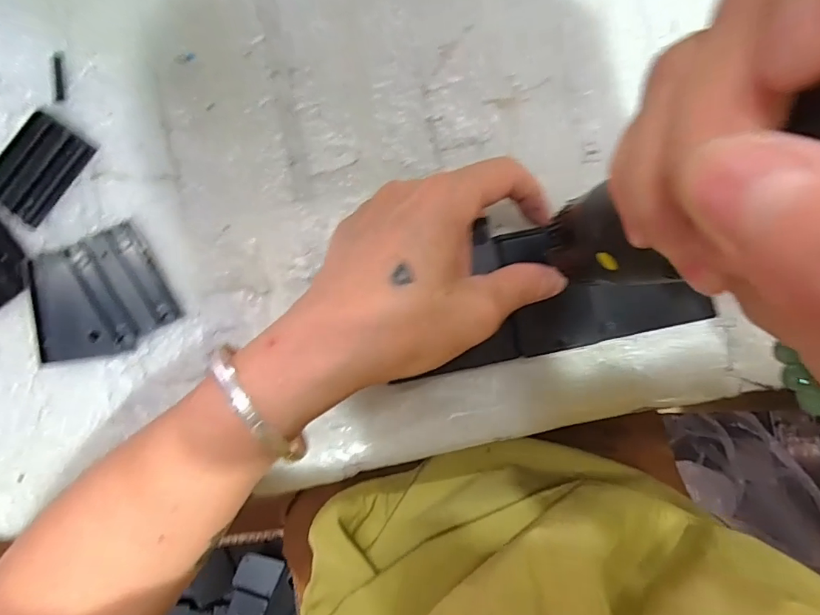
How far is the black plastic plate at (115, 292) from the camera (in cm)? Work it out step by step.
Edge pixels: (41, 361), (181, 307)
Real span ≈ 7.6 cm
Apparent span = √((181 - 41)² + (361 - 307)²) = 150 px
Focal length ≈ 480 px
Distance = focal length × real span / apparent span = 480 × 7.6 / 150 = 24.3 cm
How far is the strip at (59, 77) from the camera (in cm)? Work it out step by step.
Edge pixels: (58, 52), (60, 102)
Real span ≈ 2.7 cm
Apparent span = √((60 - 58)² + (102 - 52)²) = 50 px
Distance = focal length × real span / apparent span = 480 × 2.7 / 50 = 25.9 cm
